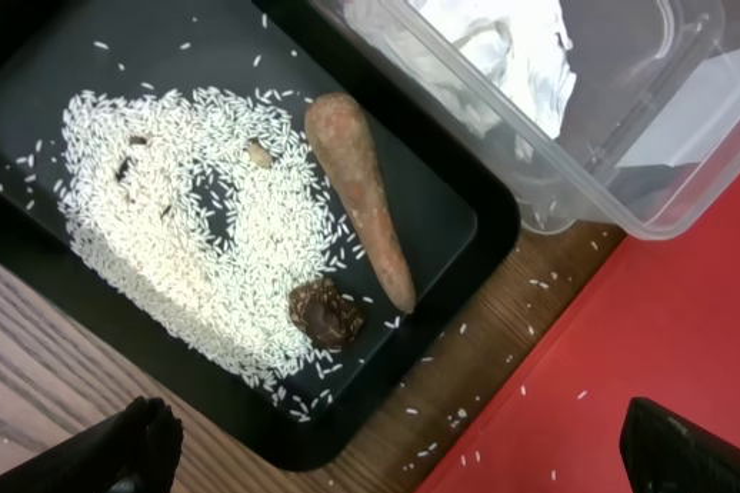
[request] Operator check: the black tray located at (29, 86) left or right of TCP?
[reply] Left
[request] Advance the TCP 0.07m along its approach direction: would it remain short of the carrot stick?
[reply] Yes
[request] gripper cam: up or down to line up with the black tray?
[reply] Up
[request] How close are the fingertips to the dark chunk, distance-wise? Round it.
[reply] 0.16m
